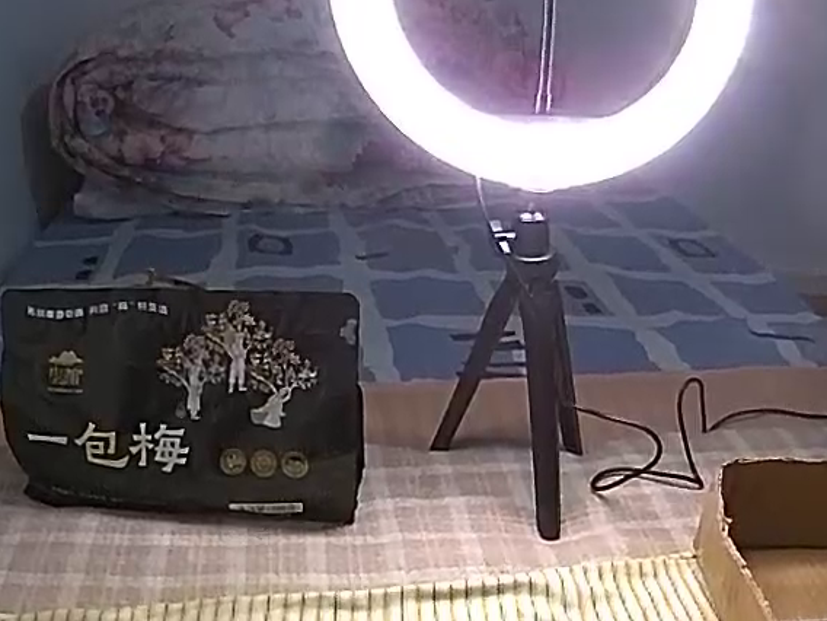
Operator: Suppose the lens faces north horizontally: is the black printed bag at (179, 400) more to the west or east of the image centre?
A) west
B) east
Robot: A
Operator: If the black printed bag at (179, 400) were dragged vertically to the bottom of the photo, would the bottom-right quarter contain it?
A) yes
B) no
Robot: B
